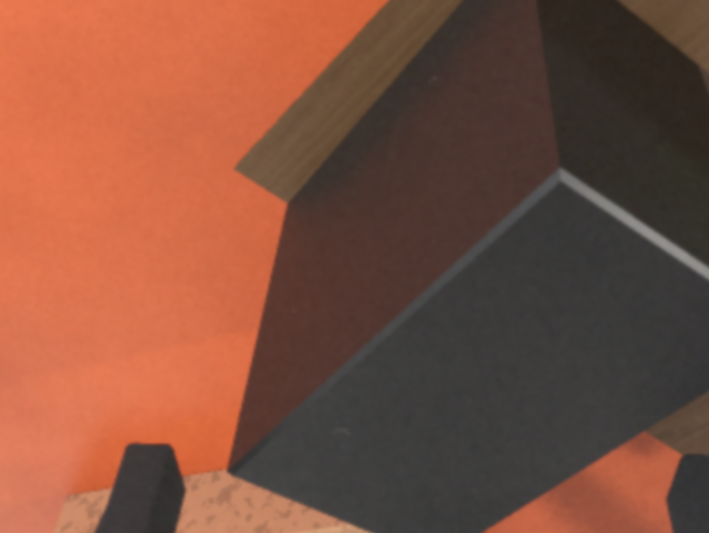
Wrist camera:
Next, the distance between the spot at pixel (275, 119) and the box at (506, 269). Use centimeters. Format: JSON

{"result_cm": 8.2}

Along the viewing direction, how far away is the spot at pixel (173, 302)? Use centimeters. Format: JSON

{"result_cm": 21.2}

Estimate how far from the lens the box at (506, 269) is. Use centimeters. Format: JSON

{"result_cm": 10.3}

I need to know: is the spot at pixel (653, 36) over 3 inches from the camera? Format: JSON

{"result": true}

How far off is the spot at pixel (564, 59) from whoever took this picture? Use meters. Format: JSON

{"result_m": 0.114}

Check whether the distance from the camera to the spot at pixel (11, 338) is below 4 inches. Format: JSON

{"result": false}

